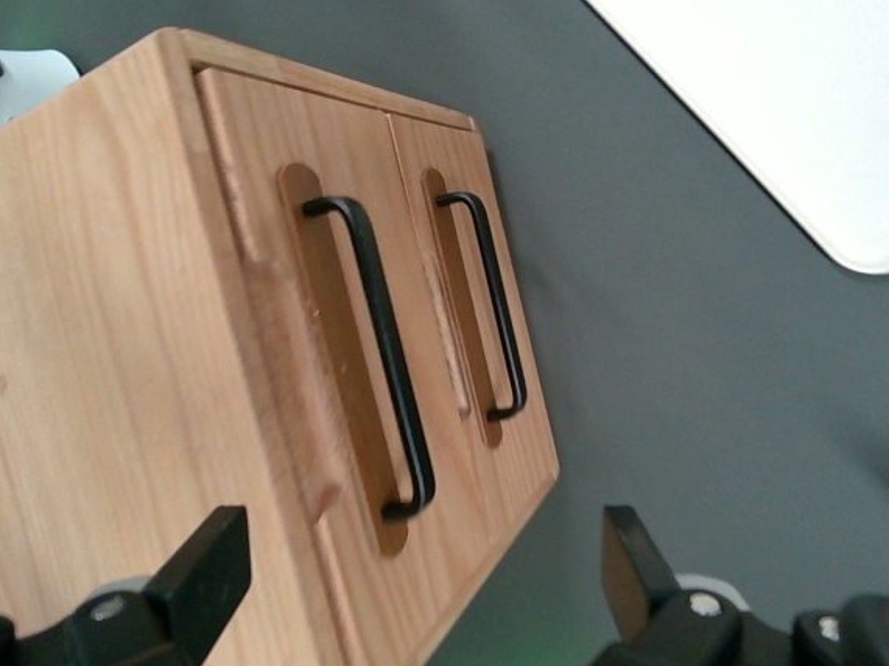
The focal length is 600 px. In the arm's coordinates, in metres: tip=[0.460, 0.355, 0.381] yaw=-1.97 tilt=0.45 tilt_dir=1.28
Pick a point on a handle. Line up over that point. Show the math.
Handle: pixel (354, 215)
Going straight down, the gripper lands at: (651, 294)
Offset right in the image ≈ -0.101 m
Offset up in the image ≈ 0.075 m
Image right, in the arm's axes = (cos(yaw), sin(yaw)) = (cos(-1.97), sin(-1.97)) = (-0.389, -0.921)
Image up, in the arm's axes = (-sin(yaw), cos(yaw)) = (0.921, -0.389)
Move = offset right × image right + offset up × image up = -0.101 × (-0.389, -0.921) + 0.075 × (0.921, -0.389) = (0.108, 0.064) m
Target = tip + move = (0.460, 0.355) + (0.108, 0.064) = (0.568, 0.419) m
Distance to move = √(0.108² + 0.064²) = 0.126 m
Lined up already (within 0.02 m)? 0.126 ≥ 0.02, so no
